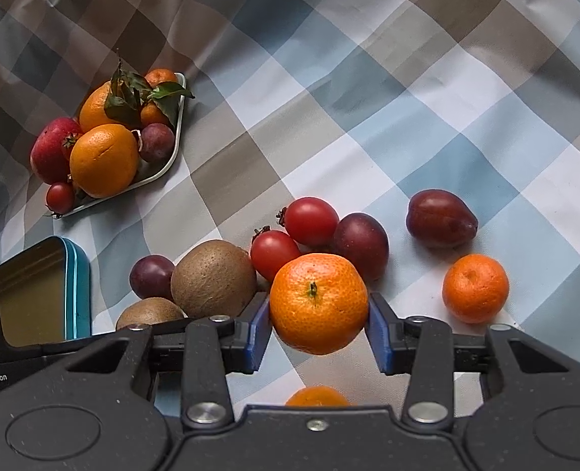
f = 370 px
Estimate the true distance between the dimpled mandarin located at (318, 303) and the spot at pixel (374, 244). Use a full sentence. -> As the crow flies, the dimpled mandarin located at (318, 303) to the spot at pixel (374, 244) is 0.103 metres.
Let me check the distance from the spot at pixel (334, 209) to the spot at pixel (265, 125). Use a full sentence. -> The segment joining the spot at pixel (334, 209) and the spot at pixel (265, 125) has a length of 0.117 metres.
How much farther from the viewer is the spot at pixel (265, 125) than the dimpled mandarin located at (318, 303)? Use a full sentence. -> In this image, the spot at pixel (265, 125) is behind the dimpled mandarin located at (318, 303) by roughly 0.195 metres.
